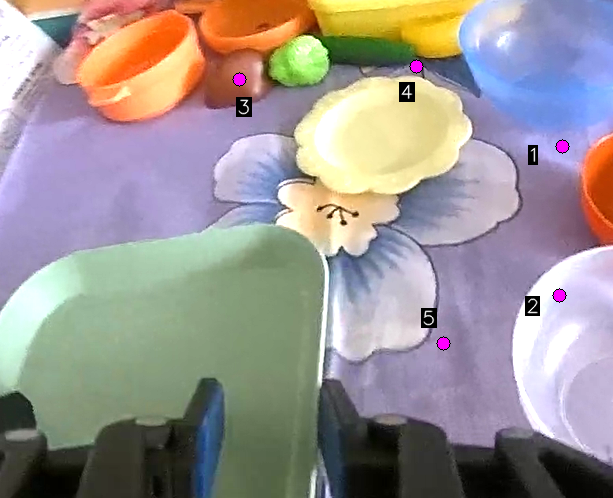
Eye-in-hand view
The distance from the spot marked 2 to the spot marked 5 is 57 mm.
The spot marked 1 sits 291 mm from the camera.
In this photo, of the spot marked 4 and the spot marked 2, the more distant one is the spot marked 4.
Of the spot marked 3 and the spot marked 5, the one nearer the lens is the spot marked 5.
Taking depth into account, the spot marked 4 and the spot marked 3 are 117 mm apart.
